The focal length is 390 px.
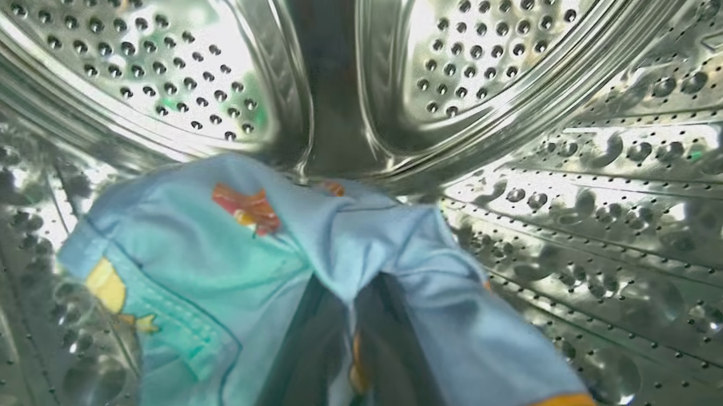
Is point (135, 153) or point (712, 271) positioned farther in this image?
point (135, 153)

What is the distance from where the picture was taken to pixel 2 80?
0.259 meters

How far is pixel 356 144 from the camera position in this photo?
0.342 metres

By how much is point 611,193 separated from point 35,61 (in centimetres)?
40.7

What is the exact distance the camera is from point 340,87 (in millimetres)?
307

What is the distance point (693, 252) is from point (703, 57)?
11.7cm

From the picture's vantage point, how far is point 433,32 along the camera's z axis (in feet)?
0.937

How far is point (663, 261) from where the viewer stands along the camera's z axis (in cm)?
21.1

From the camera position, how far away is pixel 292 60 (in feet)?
0.967

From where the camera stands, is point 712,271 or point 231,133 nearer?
point 712,271

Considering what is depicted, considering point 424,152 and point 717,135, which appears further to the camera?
point 424,152

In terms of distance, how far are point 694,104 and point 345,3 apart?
222 mm

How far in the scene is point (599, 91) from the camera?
0.909 feet

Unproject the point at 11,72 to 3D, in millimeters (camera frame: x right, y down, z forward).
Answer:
(-247, -92, 263)

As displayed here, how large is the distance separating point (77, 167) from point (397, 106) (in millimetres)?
241

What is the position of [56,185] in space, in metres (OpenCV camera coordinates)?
(-0.200, -0.012, 0.250)

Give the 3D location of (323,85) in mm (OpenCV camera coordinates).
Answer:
(-30, -93, 308)

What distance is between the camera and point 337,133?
33.6cm

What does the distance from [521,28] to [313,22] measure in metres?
0.156

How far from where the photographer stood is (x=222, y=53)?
289 millimetres

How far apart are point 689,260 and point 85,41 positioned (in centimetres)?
40.6
